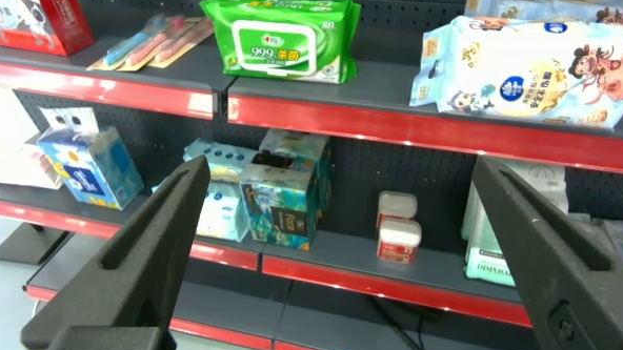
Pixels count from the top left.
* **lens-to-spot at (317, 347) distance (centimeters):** 91.2
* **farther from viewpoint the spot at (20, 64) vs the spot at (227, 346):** spot at (227, 346)
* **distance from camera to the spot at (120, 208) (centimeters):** 80.2
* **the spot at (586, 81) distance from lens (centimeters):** 37.6
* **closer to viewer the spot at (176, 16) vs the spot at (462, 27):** spot at (462, 27)
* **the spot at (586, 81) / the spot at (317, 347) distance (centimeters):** 83.2
